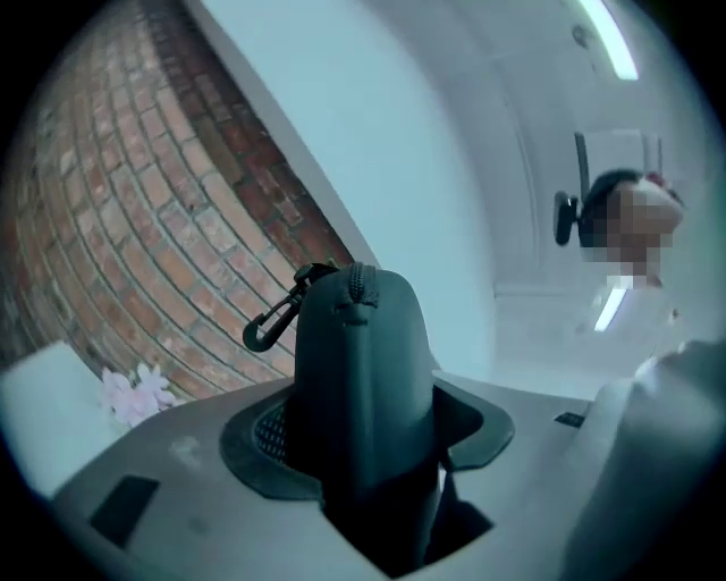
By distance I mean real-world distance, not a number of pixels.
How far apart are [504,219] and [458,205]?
1156mm

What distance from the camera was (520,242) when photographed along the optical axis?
59.50 inches

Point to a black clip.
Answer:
(272, 322)

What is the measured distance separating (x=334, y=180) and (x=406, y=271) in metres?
0.328

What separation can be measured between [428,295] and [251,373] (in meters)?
0.617

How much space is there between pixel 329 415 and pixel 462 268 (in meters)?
1.016

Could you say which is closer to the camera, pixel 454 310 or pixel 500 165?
pixel 454 310

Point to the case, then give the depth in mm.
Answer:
(356, 364), 64 mm

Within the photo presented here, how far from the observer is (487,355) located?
1.767 m

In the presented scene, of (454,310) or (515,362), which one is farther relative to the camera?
(515,362)

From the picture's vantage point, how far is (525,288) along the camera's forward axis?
1529 mm

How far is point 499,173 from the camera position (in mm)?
1186

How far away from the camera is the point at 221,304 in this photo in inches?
12.48

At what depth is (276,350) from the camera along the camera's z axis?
1.324 feet

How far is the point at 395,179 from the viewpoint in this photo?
47.2 cm

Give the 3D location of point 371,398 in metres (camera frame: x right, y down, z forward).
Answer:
(0.002, 0.043, 0.061)

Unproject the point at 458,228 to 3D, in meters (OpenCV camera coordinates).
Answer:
(0.505, -0.337, 0.851)

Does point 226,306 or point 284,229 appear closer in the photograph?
point 226,306

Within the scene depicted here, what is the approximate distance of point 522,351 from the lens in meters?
2.333
